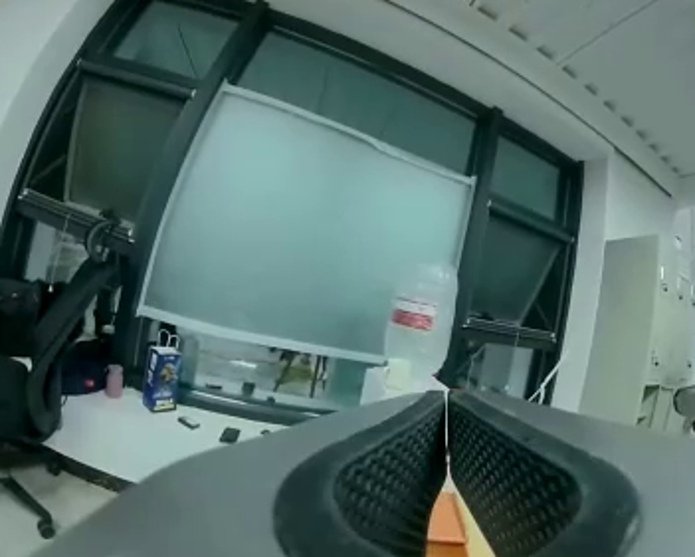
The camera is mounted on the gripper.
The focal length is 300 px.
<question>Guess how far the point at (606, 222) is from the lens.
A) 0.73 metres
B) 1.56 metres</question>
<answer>B)</answer>
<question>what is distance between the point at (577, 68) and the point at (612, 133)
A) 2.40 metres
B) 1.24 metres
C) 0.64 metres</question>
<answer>C)</answer>
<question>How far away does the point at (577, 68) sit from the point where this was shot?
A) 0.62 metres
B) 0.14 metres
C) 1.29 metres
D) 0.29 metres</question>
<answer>C)</answer>
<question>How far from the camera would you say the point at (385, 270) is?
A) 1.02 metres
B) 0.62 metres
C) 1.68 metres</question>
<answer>C)</answer>
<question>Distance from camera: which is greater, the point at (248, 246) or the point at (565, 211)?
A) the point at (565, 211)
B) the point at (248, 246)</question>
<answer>A)</answer>
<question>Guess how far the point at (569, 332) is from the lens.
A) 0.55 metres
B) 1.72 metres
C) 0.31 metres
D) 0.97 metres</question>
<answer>B)</answer>
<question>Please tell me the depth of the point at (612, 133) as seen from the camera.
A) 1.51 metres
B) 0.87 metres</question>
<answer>A)</answer>
